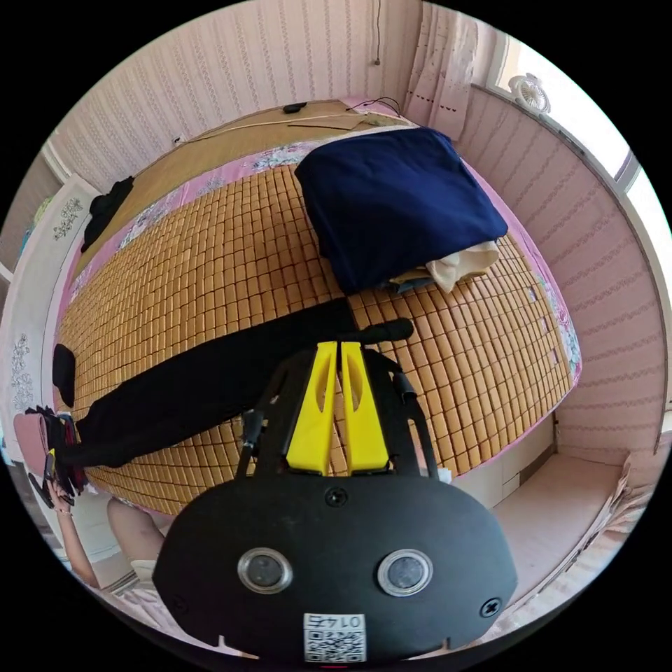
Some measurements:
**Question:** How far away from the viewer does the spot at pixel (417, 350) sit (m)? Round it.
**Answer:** 0.27 m

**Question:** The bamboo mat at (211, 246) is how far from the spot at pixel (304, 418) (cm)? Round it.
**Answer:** 41 cm

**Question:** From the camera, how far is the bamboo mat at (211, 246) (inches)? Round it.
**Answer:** 13 in

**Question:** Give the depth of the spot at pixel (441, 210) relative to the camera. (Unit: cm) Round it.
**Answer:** 17 cm

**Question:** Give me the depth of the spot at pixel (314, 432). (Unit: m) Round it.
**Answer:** 0.07 m

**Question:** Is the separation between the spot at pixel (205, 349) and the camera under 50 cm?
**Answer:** yes

